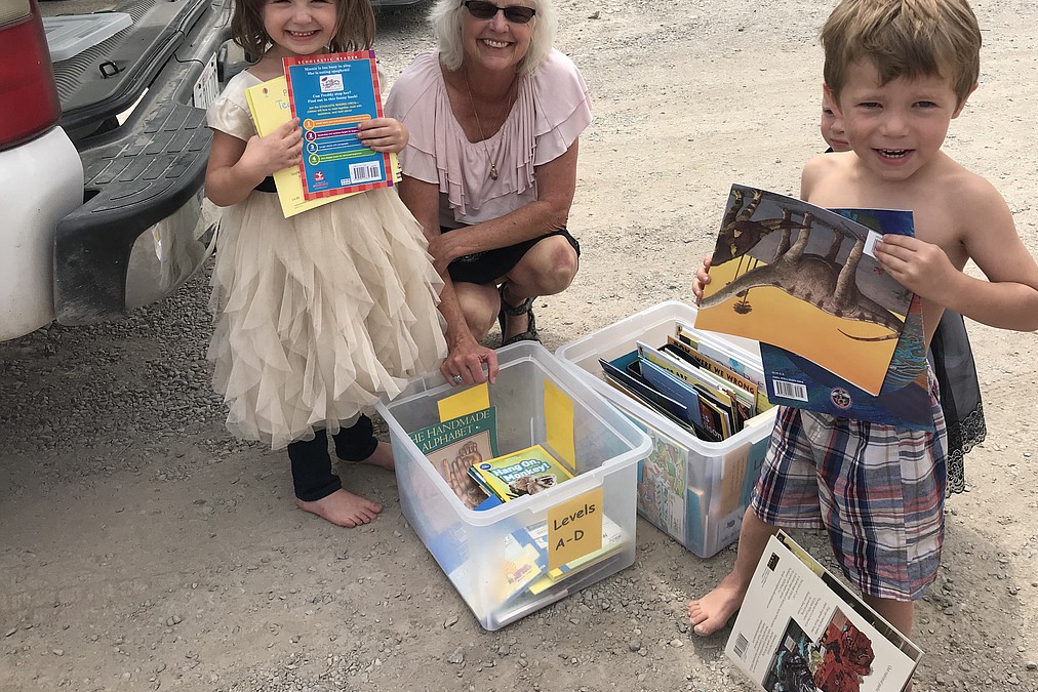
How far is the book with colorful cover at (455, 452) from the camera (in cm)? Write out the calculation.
Edges: (478, 410), (478, 510)
True span ≈ 27.3 cm
Span in pixels = 510 - 410 = 100 px
Focal length ≈ 950 px
Depth = focal length * true span / span in pixels = 950 * 27.3 / 100 = 259.4 cm
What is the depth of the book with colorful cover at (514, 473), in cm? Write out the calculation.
Edges: (468, 469), (573, 477)
True span ≈ 27.3 cm
Span in pixels = sqrt((573 - 468)^2 + (477 - 469)^2) = 105 px
Depth = focal length * true span / span in pixels = 950 * 27.3 / 105 = 247.0 cm
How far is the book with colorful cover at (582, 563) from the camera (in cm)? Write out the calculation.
Edges: (535, 595), (614, 521)
True span ≈ 25.3 cm
Span in pixels = sqrt((614 - 535)^2 + (595 - 521)^2) = 108 px
Depth = focal length * true span / span in pixels = 950 * 25.3 / 108 = 222.5 cm
